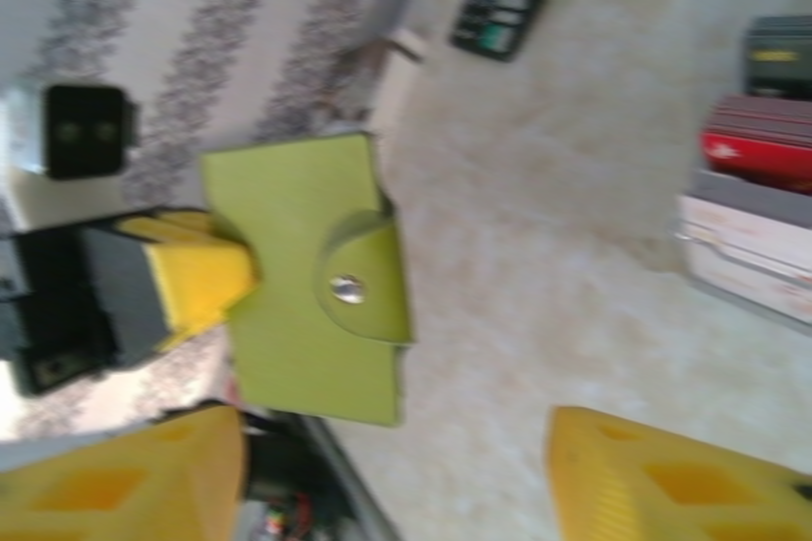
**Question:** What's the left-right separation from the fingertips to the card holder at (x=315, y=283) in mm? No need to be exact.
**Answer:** Left by 28 mm.

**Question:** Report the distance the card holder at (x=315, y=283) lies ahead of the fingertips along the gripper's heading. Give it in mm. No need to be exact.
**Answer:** About 95 mm.

